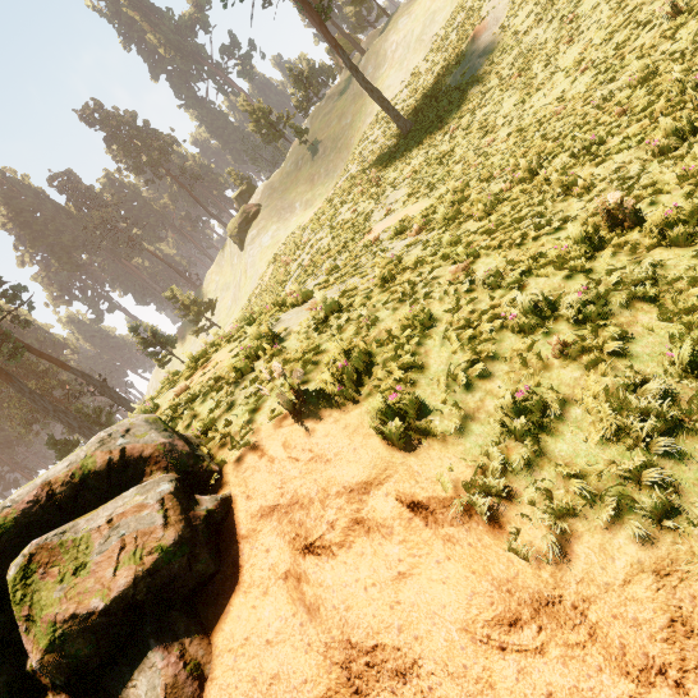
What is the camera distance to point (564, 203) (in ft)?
25.2

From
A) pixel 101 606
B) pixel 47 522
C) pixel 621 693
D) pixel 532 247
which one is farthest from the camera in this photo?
pixel 532 247

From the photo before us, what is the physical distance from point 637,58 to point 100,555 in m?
15.9

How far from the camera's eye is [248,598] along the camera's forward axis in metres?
4.21

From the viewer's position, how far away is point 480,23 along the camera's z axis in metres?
21.6

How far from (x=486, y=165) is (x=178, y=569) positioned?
13.4m

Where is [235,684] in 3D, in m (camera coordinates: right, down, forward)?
(-1.00, 2.96, 3.80)

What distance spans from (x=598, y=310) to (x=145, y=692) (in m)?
6.09

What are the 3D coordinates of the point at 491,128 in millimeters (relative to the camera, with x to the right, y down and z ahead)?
(5568, -8624, 15425)

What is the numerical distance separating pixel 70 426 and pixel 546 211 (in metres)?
41.3

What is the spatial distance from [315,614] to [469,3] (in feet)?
112

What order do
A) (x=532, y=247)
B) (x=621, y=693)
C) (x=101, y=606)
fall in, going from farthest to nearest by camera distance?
(x=532, y=247) → (x=101, y=606) → (x=621, y=693)

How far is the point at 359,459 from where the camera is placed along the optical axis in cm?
486

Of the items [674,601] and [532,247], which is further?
[532,247]

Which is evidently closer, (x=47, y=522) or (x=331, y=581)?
(x=331, y=581)

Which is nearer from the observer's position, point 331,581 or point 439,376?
point 331,581

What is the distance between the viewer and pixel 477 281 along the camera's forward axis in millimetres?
6614

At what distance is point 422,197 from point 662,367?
12.5 metres

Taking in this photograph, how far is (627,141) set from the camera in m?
7.91

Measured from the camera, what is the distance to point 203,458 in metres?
5.41

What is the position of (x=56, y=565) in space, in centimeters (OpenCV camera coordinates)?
(-274, 203, 402)

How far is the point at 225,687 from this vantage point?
3814 mm

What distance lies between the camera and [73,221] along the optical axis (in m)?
72.2
